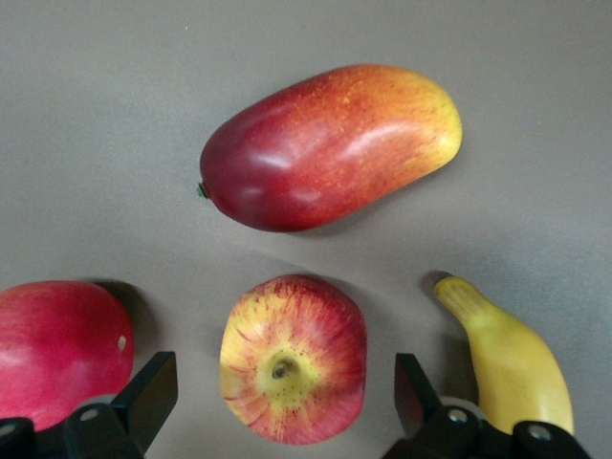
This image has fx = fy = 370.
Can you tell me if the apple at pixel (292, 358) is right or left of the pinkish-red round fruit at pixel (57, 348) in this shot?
right
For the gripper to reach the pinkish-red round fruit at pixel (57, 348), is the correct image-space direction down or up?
up
